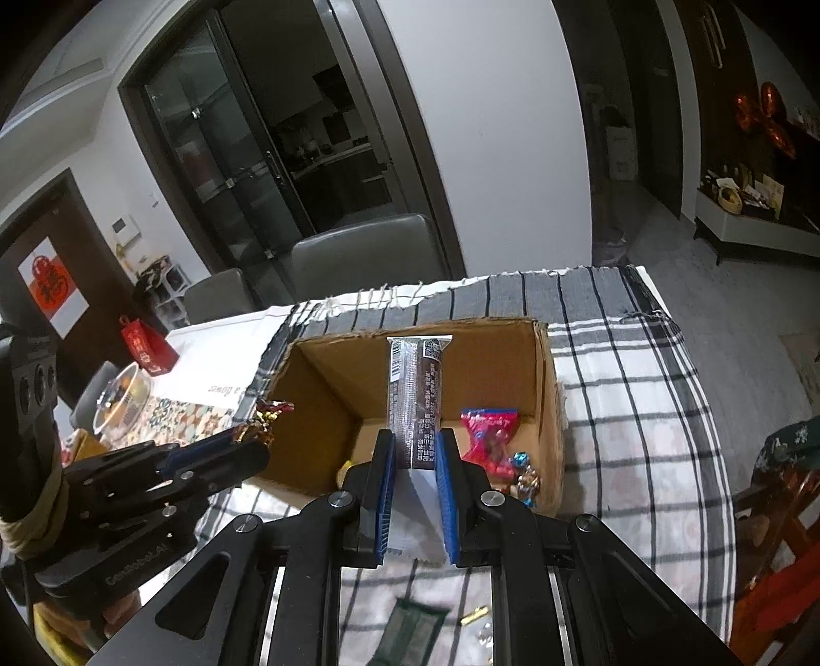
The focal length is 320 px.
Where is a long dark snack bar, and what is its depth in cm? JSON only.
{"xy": [414, 393], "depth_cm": 13.1}
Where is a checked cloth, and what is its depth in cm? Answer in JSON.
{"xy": [641, 410], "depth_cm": 28.4}
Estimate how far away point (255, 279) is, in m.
1.858
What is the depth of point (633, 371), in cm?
32.1
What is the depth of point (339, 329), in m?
0.561
